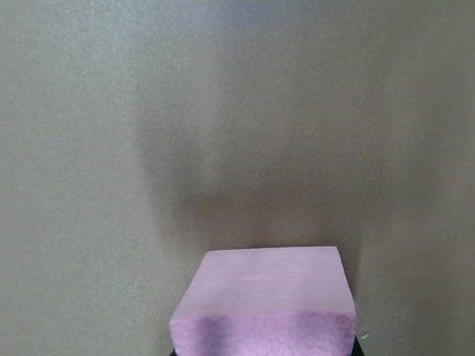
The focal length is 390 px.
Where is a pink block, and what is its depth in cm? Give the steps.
Location: (262, 324)
Edges: (173, 340), (353, 340)
Apparent size = 353 - 173 = 180 px
Real size: about 5.5 cm
Depth = focal length * real size / apparent size = 390 * 5.5 / 180 = 11.9 cm
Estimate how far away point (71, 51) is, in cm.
15.2
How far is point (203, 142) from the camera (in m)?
0.168
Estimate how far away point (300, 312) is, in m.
0.119
